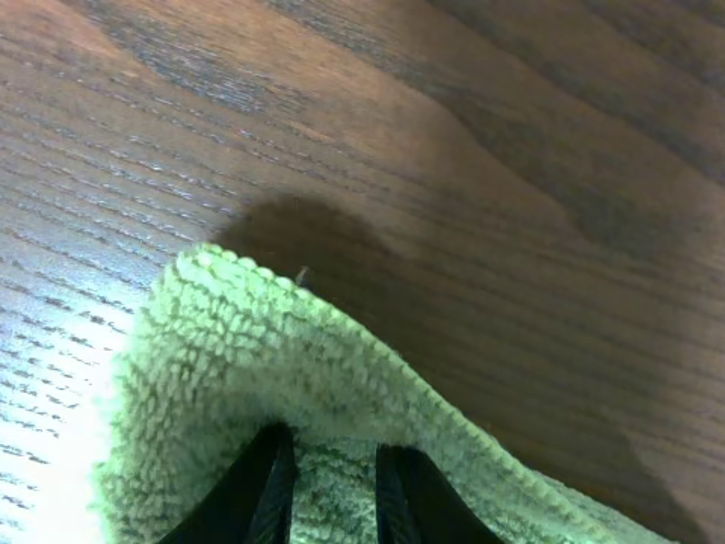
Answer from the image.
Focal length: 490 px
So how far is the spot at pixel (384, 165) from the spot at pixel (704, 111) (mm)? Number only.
63
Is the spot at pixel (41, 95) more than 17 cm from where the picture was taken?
nope
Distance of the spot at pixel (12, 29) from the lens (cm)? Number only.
8.1
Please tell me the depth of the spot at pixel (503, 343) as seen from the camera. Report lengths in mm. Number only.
98
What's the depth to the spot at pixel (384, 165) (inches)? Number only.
3.6
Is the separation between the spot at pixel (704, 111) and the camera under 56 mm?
nope
